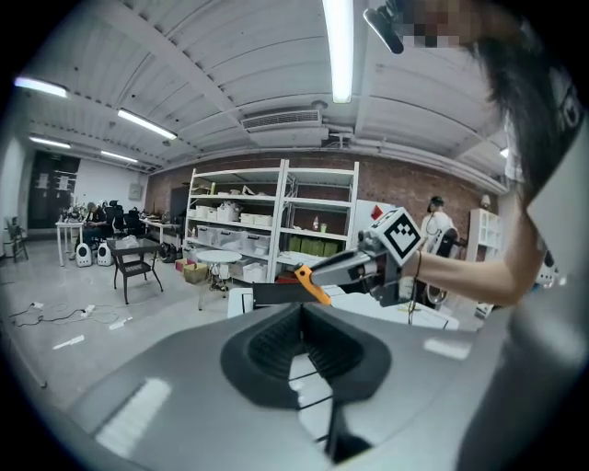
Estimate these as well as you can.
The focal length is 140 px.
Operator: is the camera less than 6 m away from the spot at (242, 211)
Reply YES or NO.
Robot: YES
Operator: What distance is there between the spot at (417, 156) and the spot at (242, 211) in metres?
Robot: about 3.38 m
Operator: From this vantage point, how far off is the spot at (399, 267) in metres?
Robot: about 0.18 m
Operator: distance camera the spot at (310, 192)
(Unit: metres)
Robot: about 2.44 m
